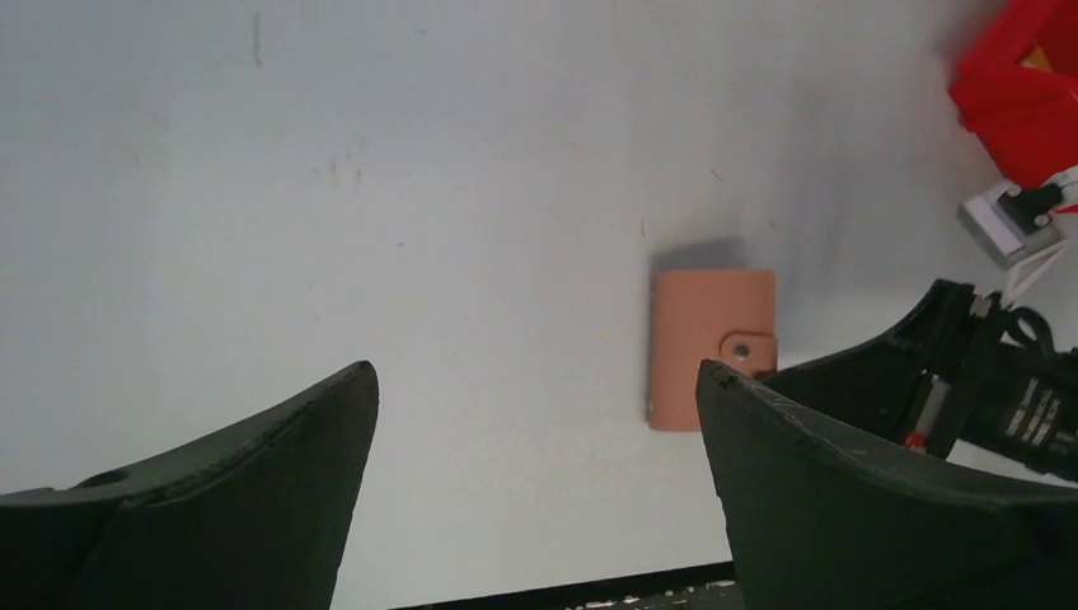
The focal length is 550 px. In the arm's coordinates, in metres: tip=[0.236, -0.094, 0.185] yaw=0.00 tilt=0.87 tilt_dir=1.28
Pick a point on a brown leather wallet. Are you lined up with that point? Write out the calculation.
Brown leather wallet: pixel (712, 304)
Going straight down, the gripper lands at: (441, 321)
Offset right in the image ≈ 0.167 m
Offset up in the image ≈ 0.006 m
Image right, in the arm's axes = (cos(yaw), sin(yaw)) = (cos(0.00), sin(0.00)) = (1.000, 0.000)
Image up, in the arm's axes = (-sin(yaw), cos(yaw)) = (0.000, 1.000)
Move = offset right × image right + offset up × image up = 0.167 × (1.000, 0.000) + 0.006 × (0.000, 1.000) = (0.167, 0.006) m
Goal = tip + move = (0.236, -0.094) + (0.167, 0.006) = (0.403, -0.088) m
Distance to move = √(0.167² + 0.006²) = 0.167 m
Lined up (within 0.02 m)? 0.167 ≥ 0.02, so no
